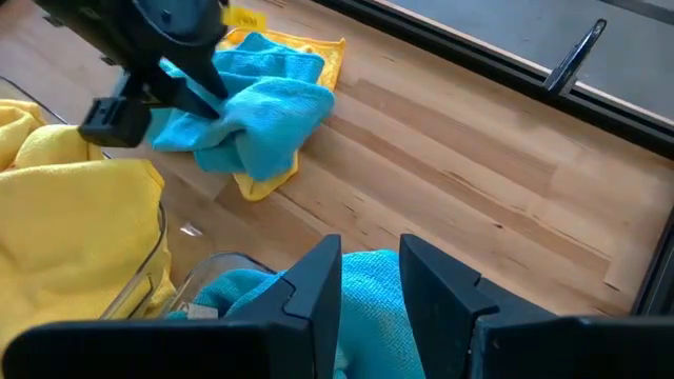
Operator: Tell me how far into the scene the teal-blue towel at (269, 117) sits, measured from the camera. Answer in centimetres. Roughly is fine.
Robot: I'd say 31 centimetres.
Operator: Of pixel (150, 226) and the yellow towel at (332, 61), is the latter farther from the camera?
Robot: yes
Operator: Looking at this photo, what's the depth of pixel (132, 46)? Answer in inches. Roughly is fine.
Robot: Roughly 10 inches from the viewpoint.
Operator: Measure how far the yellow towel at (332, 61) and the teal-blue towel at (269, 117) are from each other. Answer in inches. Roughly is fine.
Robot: Roughly 5 inches.
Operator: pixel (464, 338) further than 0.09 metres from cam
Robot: no
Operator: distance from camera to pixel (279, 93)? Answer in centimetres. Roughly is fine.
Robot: It's about 33 centimetres away.
